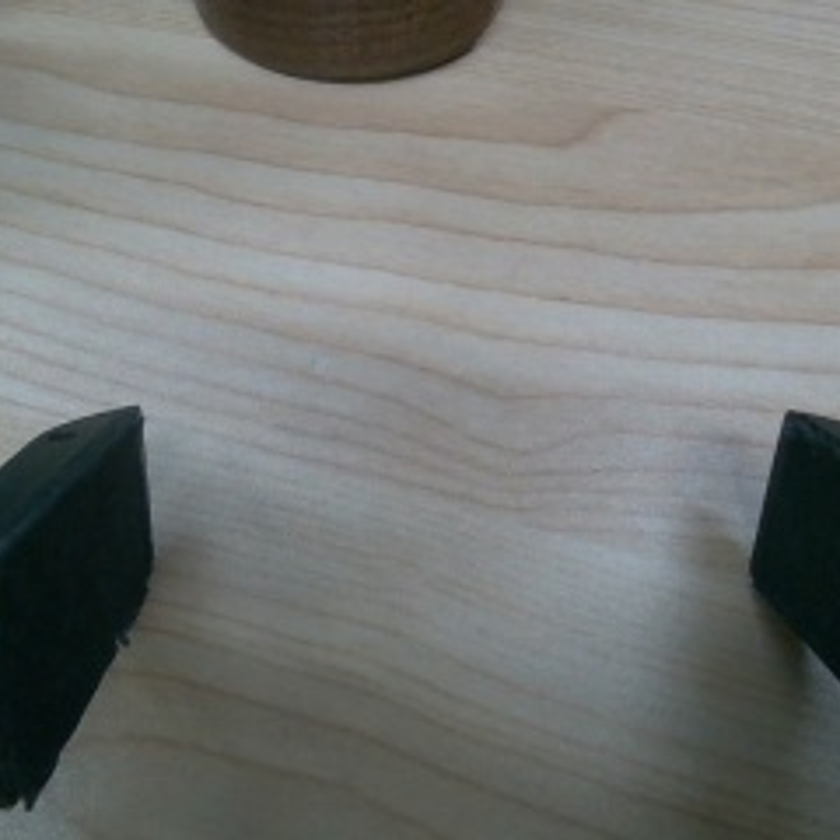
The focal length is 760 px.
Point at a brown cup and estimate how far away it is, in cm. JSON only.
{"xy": [320, 40], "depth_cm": 13.7}
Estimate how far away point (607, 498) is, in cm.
10.6
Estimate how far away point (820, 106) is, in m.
0.14
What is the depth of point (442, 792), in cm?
8.9
